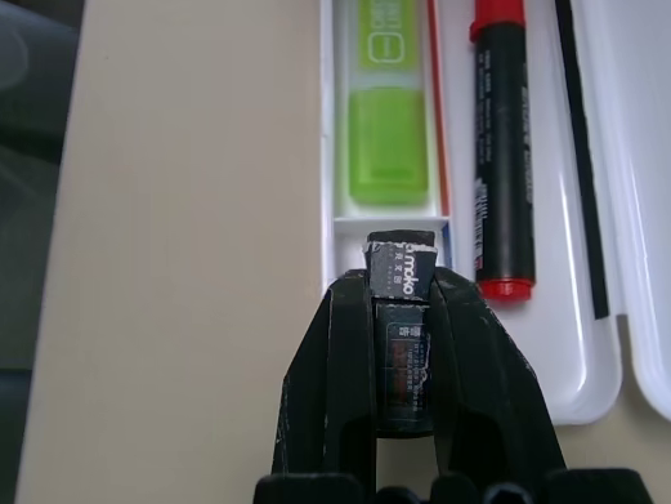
Depth of point column 393, row 397 from the viewer?
[A] 6.4 in
[B] 15.6 in
[C] 4.1 in
[D] 10.0 in

[C] 4.1 in

Compute the depth of point column 358, row 300 in camera coordinates.
[A] 1.1 in
[B] 3.9 in
[C] 2.1 in

[B] 3.9 in

Depth reading at point column 411, row 406?
[A] 2.9 in
[B] 1.4 in
[C] 4.1 in
[D] 2.0 in

[C] 4.1 in

Point column 235, row 433 to point column 488, row 27, how far?
[A] 5.9 in
[B] 16.6 in
[C] 11.7 in
[D] 8.3 in

[A] 5.9 in

What's farther from the viewpoint: point column 586, row 414 or point column 488, row 27?
[A] point column 488, row 27
[B] point column 586, row 414

[A] point column 488, row 27

Camera distance of point column 235, row 433?
[A] 10.8 in
[B] 5.7 in

[B] 5.7 in

Work out how far point column 612, row 255 is from the camera's viewpoint.
[A] 11.1 in
[B] 5.9 in
[C] 3.1 in
[D] 1.6 in

[B] 5.9 in

